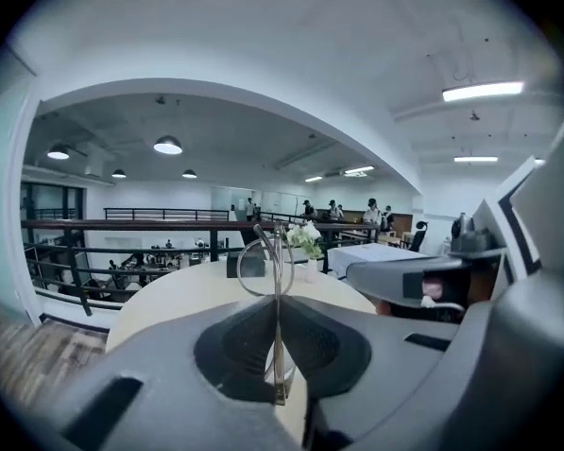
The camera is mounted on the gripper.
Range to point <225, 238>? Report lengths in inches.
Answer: around 237.3 in
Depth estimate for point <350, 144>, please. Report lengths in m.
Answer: around 1.671 m
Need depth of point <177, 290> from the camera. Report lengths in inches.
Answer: around 19.2 in
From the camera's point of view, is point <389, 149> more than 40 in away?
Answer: yes
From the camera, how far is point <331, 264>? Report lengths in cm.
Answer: around 140.1 cm
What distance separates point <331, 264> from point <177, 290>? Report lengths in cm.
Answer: around 132.0 cm
